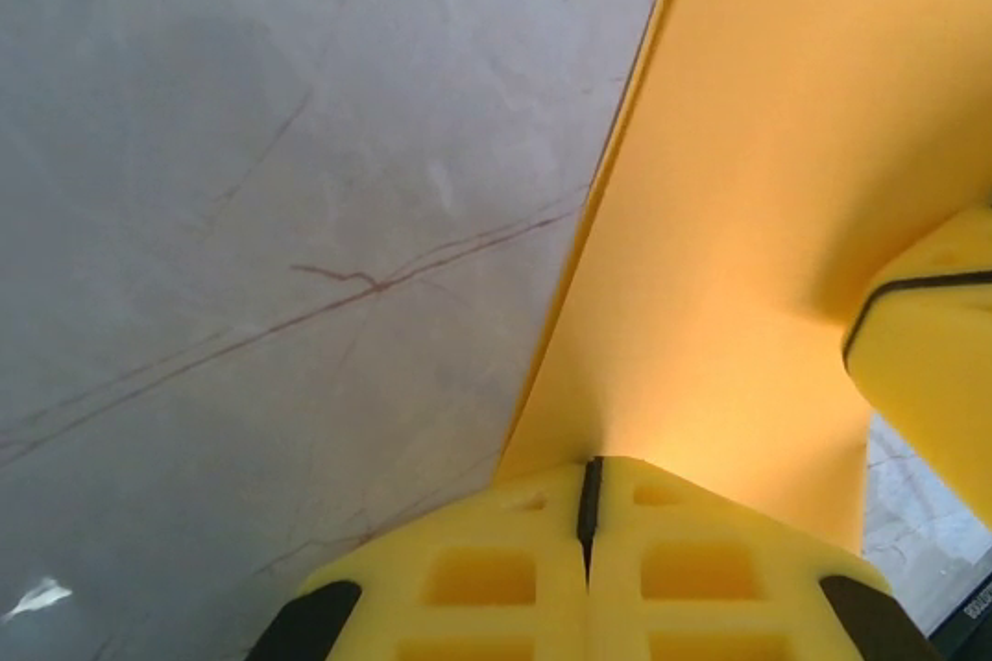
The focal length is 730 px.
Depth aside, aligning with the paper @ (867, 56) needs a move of four centimetres to the right and five centimetres up.
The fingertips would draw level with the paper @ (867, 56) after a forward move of two centimetres.
